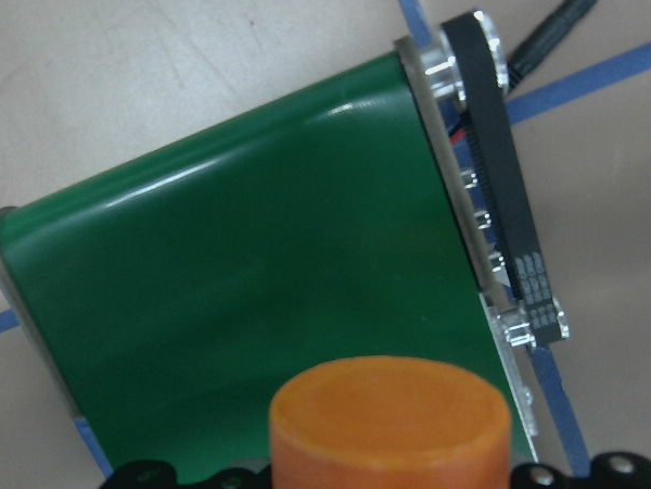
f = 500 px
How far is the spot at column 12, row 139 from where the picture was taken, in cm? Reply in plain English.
Looking through the camera, the spot at column 12, row 139 is about 24.4 centimeters away.

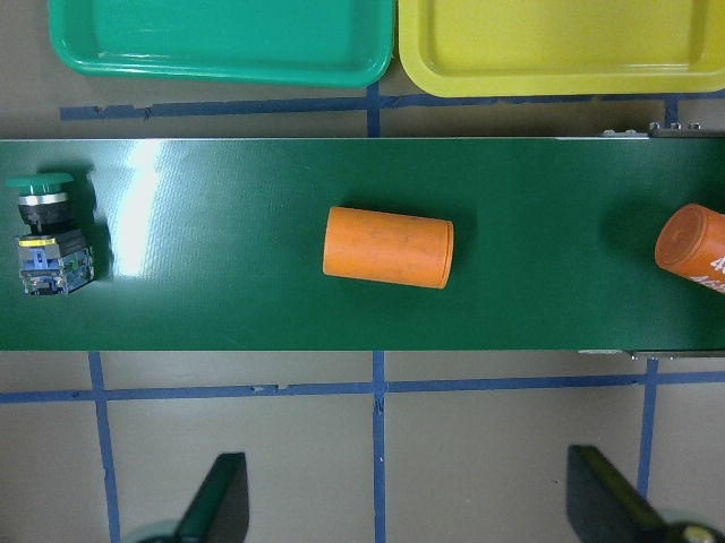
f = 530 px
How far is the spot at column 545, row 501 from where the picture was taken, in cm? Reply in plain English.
Looking through the camera, the spot at column 545, row 501 is about 47.9 centimeters away.

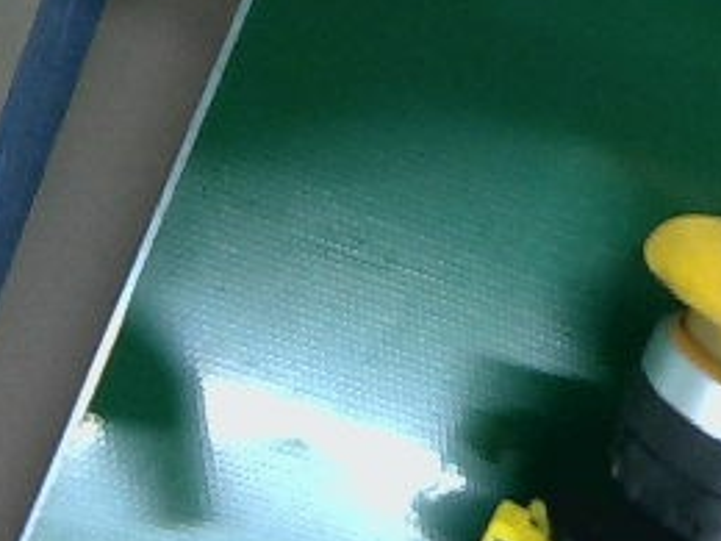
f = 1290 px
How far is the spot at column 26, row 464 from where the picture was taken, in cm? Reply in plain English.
Looking through the camera, the spot at column 26, row 464 is about 24.4 centimeters away.

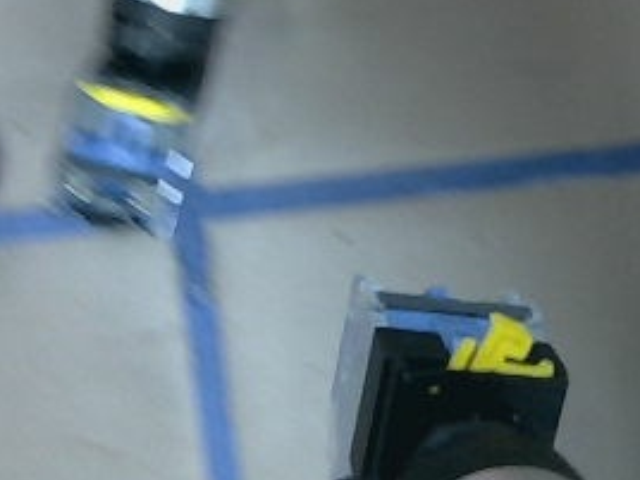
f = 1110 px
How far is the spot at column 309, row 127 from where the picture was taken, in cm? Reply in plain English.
Looking through the camera, the spot at column 309, row 127 is about 30.8 centimeters away.

